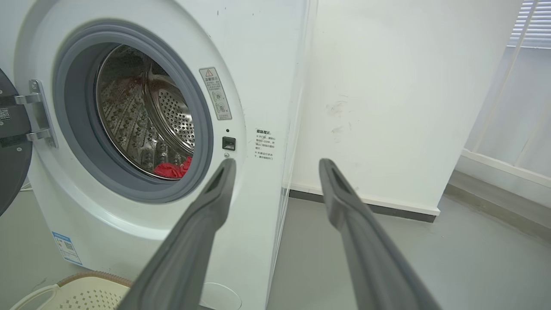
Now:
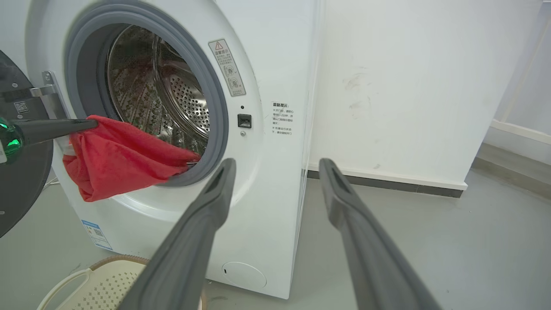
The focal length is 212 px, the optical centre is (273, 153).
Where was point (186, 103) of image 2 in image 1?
[173, 117]
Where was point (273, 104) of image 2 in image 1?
[256, 130]
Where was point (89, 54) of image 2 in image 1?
[80, 67]
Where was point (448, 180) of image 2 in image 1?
[422, 205]
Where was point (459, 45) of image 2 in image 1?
[432, 81]
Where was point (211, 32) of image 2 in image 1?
[202, 60]
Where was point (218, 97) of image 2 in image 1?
[205, 119]
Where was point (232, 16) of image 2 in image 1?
[223, 49]
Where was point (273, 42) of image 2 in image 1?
[260, 76]
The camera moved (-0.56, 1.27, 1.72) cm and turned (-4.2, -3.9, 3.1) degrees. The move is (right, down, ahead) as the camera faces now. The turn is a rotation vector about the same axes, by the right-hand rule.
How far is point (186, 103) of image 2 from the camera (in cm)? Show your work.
Same point in image 1: (173, 117)
Lens distortion: small
Corrected for the turn = (173, 117) rotated by (4.2, 3.9, -3.1) degrees = (187, 107)
Shift in y = 107 - 103 = 4 px, too small to triangulate
Depth by eye ~ 75.2 cm
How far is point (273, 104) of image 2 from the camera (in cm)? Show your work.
Same point in image 1: (256, 130)
Lens distortion: small
Corrected for the turn = (256, 130) rotated by (4.2, 3.9, -3.1) degrees = (269, 115)
Shift in y = 115 - 104 = 11 px
Pixels from centre = 115 - 153 = -38 px
Depth = (focal length * move down - pixels from centre * move ahead) / shift = (212 * 1.27 - (-38) * 1.72) / 11 = (269.24 - (-65.36)) / 11 = 334.6 / 11 = 30.4 cm
